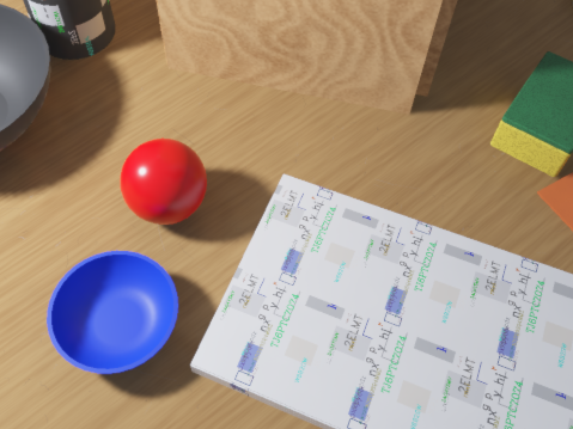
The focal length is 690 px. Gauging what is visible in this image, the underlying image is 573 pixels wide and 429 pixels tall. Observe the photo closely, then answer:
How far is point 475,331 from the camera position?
48.6 centimetres

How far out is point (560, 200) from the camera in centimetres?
55.7

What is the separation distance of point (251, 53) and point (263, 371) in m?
0.268

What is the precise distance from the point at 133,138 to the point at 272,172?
12.4 cm

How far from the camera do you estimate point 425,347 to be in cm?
47.9

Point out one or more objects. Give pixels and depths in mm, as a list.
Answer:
- book (413, 345): 479 mm
- bowl (111, 312): 493 mm

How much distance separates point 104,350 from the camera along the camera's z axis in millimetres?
478

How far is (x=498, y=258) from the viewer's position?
1.691 feet

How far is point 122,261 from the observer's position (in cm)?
49.5

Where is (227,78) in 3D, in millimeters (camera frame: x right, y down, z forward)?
(-53, -123, 612)

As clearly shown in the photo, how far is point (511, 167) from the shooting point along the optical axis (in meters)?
0.574

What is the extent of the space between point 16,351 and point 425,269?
0.981 ft

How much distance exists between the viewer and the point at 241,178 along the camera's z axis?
56.0 centimetres

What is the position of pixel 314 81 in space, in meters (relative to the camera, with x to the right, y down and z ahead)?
(0.024, -0.115, 0.591)
